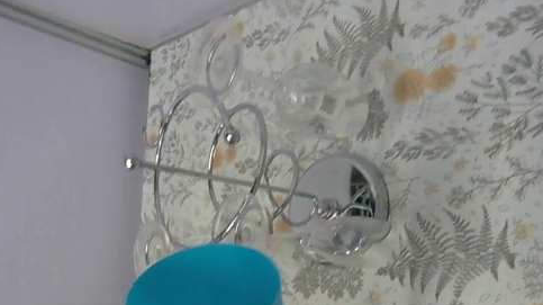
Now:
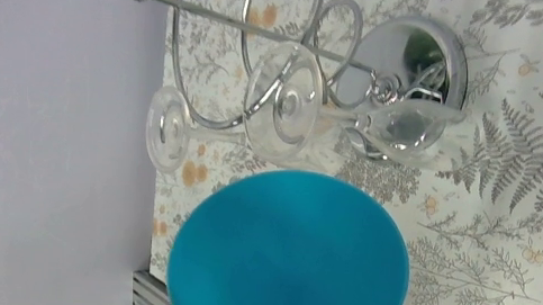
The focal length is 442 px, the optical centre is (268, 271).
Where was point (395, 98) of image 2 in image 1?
[335, 215]
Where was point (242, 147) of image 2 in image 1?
hidden
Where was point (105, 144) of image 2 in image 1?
[89, 262]
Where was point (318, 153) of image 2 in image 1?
[279, 261]
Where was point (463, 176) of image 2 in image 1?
[397, 273]
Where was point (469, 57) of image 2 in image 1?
[388, 183]
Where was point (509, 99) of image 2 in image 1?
[421, 213]
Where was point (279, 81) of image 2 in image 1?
[237, 217]
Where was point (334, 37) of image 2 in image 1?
[284, 169]
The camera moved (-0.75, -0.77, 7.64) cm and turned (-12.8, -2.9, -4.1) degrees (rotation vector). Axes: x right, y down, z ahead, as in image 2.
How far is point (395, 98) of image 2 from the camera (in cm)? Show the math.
In image 1: (335, 215)
Lens distortion: small
Without the rotation = (335, 215) rotated by (12.8, 2.9, 4.1) degrees = (370, 115)
Shift in x = 370 - 395 = -25 px
Pixels from centre = 370 - 268 = 102 px
Depth = (focal length * move right - pixels from centre * move ahead) / shift = (442 * (-0.75) - 102 * 7.64) / (-25) = (-331.5 - 779.28) / (-25) = -1110.78 / (-25) = 44.4 cm
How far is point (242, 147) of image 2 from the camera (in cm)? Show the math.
In image 1: hidden, so can't triangulate
Depth by eye: about 66.9 cm
